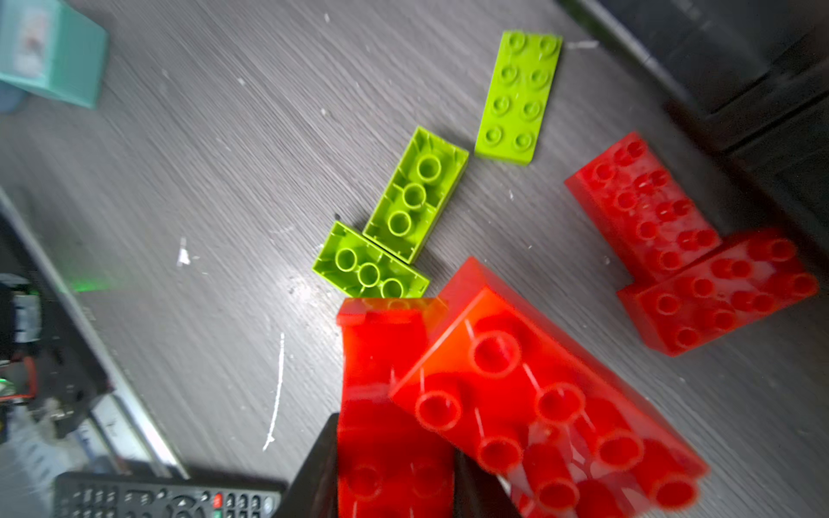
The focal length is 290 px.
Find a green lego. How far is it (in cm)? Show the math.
Location: (528, 52)
Endpoints: (489, 89), (546, 103)
Size in pixels = sqrt((546 - 489)**2 + (103 - 89)**2) = 59 px
Real size ~ 3.1 cm
Depth = focal length * real size / size in pixels = 290 * 3.1 / 59 = 15.2 cm
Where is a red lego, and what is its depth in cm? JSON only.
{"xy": [490, 403], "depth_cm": 6.0}
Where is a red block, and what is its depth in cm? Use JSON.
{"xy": [640, 209], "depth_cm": 14.1}
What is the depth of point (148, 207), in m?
0.226
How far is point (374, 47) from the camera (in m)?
0.187
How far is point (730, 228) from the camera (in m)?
0.148
